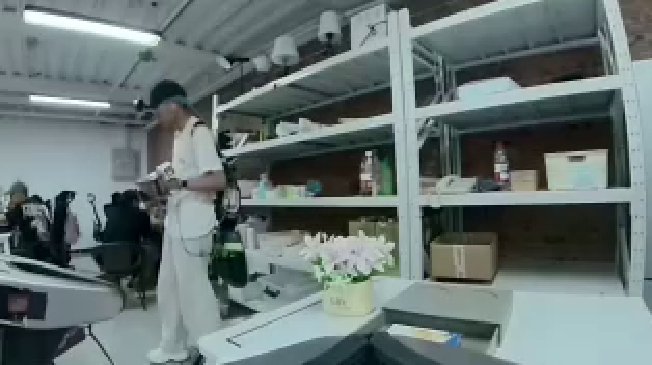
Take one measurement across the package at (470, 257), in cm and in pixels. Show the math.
Actual size ≈ 29.4 cm
Edge pixels: (430, 257), (497, 257)
Size in pixels = 497 - 430 = 67 px
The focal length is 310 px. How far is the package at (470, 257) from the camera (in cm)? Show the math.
Depth = focal length · actual size / size in pixels = 310 · 29.4 / 67 = 136.0 cm
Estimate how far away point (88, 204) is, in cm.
455.4
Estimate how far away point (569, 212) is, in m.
1.58
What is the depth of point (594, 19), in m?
1.26
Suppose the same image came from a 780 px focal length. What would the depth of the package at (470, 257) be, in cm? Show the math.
Depth = focal length · actual size / size in pixels = 780 · 29.4 / 67 = 342.3 cm
